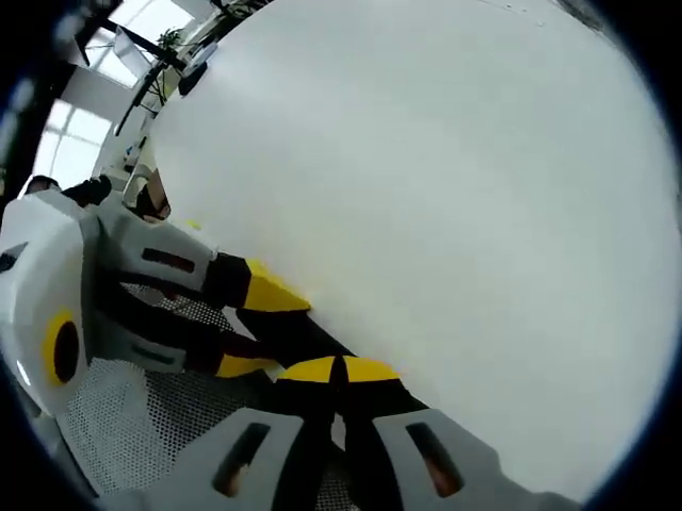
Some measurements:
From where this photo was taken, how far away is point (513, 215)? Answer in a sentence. The scene depth at point (513, 215) is 4.1 in.
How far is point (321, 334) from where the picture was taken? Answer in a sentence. Relative to the camera, point (321, 334) sits at a depth of 5.2 in.
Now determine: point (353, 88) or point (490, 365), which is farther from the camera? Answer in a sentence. Looking at point (353, 88) and point (490, 365), the one further back is point (353, 88).
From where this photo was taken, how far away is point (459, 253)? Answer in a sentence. In this image, the depth of point (459, 253) is roughly 4.5 in.
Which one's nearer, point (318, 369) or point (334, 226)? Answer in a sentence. In this photo, of point (318, 369) and point (334, 226), the one closer to the camera is point (318, 369).
